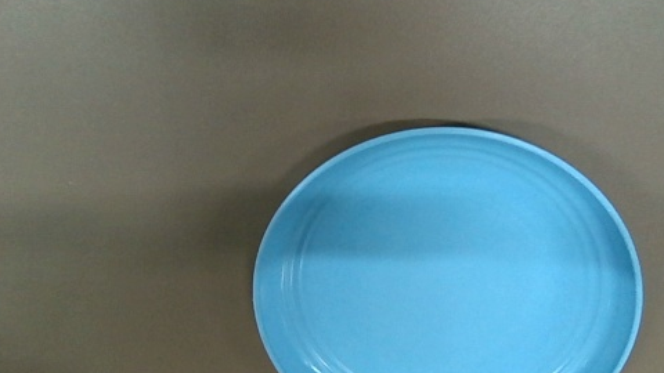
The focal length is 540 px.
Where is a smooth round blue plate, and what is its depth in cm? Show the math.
Pixel: (451, 304)
Edge pixels: (253, 292), (642, 292)
Size in pixels = 642 - 253 = 389 px
Actual size: about 19.2 cm
Distance = focal length * actual size / size in pixels = 540 * 19.2 / 389 = 26.7 cm
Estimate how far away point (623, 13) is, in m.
0.232
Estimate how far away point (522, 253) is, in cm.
27.6
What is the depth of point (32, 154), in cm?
28.9
